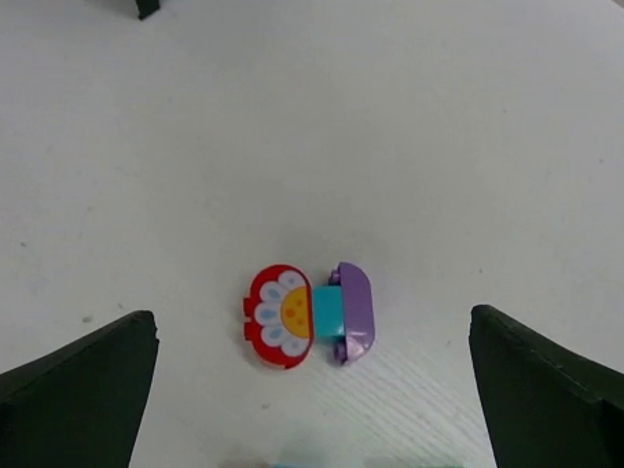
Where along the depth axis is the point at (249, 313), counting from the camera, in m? 0.347 m
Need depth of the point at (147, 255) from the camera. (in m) 0.376 m
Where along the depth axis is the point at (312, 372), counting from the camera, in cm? 35.6 cm
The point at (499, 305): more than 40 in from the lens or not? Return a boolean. False
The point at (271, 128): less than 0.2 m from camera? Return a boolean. False
